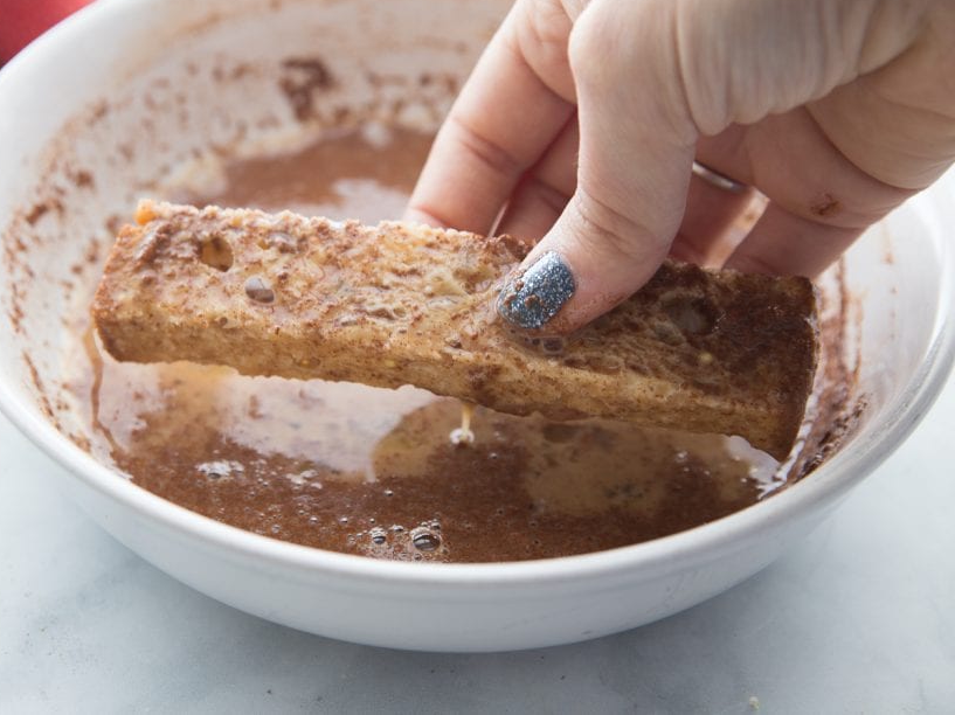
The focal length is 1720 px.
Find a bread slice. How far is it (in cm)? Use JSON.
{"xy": [452, 321], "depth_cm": 28.2}
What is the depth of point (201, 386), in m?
0.309
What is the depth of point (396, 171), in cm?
36.0
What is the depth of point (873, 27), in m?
0.241
